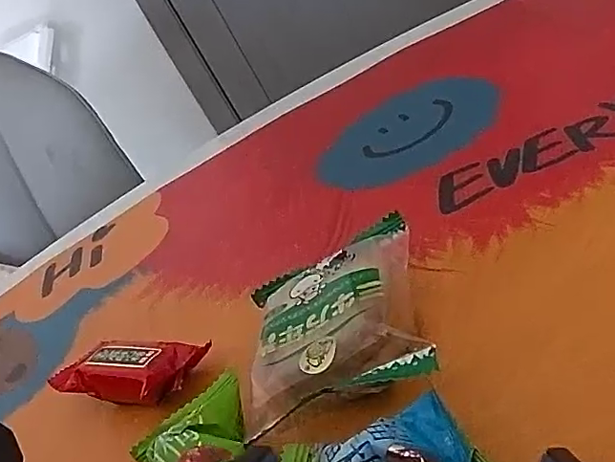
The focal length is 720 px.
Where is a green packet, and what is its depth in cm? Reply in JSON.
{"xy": [206, 421], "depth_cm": 19.3}
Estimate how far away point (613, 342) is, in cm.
18.4
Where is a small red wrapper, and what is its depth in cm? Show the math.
Location: (137, 374)
Edges: (130, 342), (130, 404)
Apparent size = 404 - 342 = 62 px
Real size ≈ 2.2 cm
Depth = focal length * real size / apparent size = 720 * 2.2 / 62 = 25.5 cm
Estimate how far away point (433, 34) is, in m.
0.41
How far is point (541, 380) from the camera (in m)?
0.18
